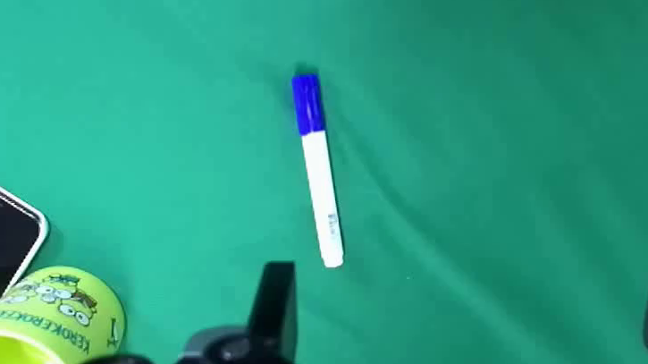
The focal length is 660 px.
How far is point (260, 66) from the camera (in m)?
0.426
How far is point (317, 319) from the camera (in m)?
0.484
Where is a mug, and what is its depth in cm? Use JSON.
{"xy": [53, 326], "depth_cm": 39.9}
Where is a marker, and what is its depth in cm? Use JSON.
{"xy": [307, 94], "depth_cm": 42.1}
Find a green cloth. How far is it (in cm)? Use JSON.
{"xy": [613, 110], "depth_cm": 43.9}
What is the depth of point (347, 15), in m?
0.417
